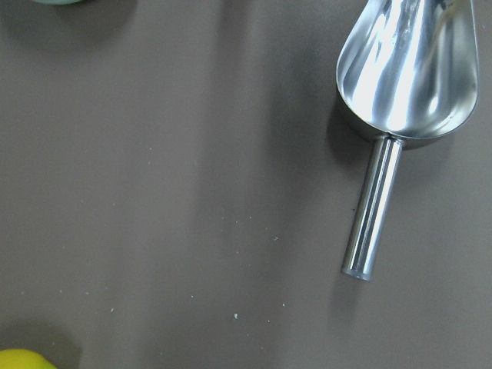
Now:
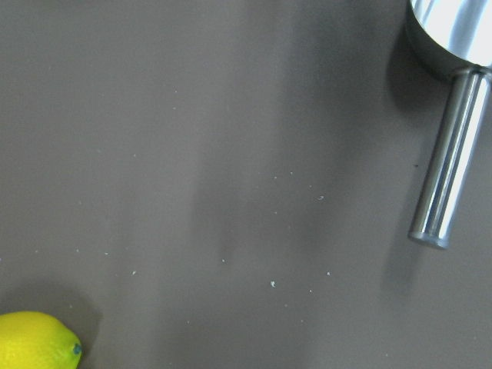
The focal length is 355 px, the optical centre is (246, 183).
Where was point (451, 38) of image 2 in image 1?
[373, 108]
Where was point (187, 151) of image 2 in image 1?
[161, 199]
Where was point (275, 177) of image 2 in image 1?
[237, 222]
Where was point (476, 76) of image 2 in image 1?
[389, 141]
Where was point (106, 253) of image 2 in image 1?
[87, 292]
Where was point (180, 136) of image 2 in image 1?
[154, 187]
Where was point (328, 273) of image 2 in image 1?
[283, 304]
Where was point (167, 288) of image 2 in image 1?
[142, 323]
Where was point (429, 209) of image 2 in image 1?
[355, 249]
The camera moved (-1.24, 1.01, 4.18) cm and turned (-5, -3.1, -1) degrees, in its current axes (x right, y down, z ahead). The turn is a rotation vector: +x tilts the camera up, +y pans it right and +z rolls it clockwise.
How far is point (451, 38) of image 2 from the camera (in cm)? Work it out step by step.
Match in image 1: (373, 108)
Lens distortion: small
With the camera's turn undone = (373, 108) rotated by (5, 3.1, 1) degrees = (400, 75)
Parallax in x = 400 - 451 = -51 px
Pixels from centre = 400 - 246 = 154 px
Depth = (focal length * move right - pixels from centre * move ahead) / parallax = (355 * (-1.24) - 154 * 4.18) / (-51) = (-440.2 - 643.72) / (-51) = -1083.92 / (-51) = 21.3 cm
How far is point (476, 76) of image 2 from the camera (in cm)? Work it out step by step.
Match in image 1: (389, 141)
Lens distortion: small
With the camera's turn undone = (389, 141) rotated by (5, 3.1, 1) degrees = (415, 111)
Parallax in x = 415 - 476 = -61 px
Pixels from centre = 415 - 246 = 169 px
Depth = (focal length * move right - pixels from centre * move ahead) / parallax = (355 * (-1.24) - 169 * 4.18) / (-61) = (-440.2 - 706.42) / (-61) = -1146.62 / (-61) = 18.8 cm
